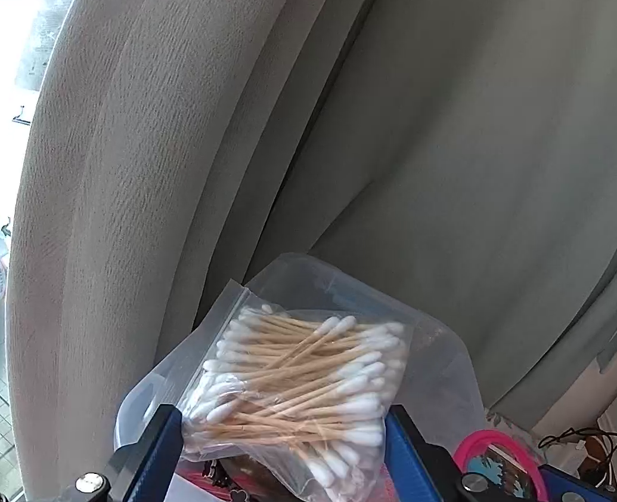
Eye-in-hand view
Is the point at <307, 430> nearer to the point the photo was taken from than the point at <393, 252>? Yes
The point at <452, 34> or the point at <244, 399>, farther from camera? point at <452, 34>
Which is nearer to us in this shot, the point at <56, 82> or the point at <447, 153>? point at <56, 82>
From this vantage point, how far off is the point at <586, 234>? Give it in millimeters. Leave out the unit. 390
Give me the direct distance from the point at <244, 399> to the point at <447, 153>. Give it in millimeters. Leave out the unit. 384
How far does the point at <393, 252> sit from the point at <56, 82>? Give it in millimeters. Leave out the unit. 423
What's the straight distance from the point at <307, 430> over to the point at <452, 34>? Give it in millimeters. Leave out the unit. 457
